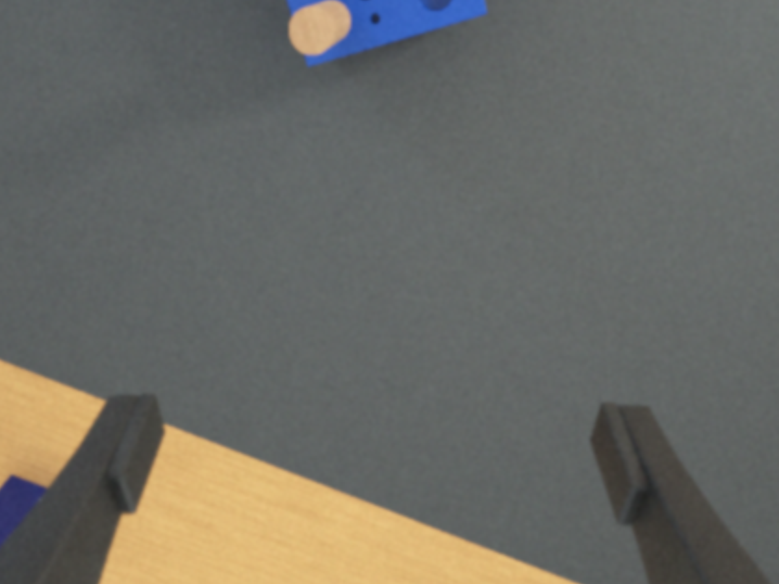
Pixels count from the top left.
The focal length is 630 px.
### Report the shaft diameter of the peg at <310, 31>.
24 millimeters

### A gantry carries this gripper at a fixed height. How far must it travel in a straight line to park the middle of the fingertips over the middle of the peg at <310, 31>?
71 millimeters

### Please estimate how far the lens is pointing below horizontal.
62 degrees

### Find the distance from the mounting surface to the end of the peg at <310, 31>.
64 millimeters

